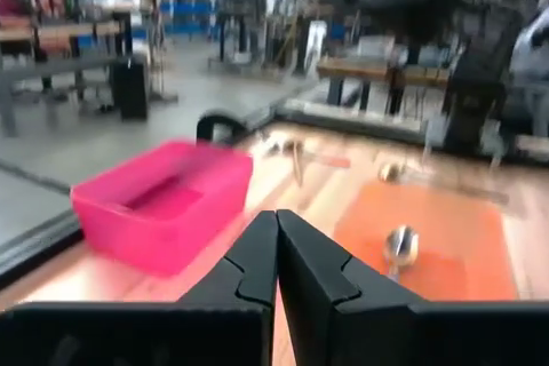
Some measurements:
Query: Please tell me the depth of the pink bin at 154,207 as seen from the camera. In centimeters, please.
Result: About 45.8 cm
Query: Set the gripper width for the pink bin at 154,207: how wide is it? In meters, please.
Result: About 0.190 m
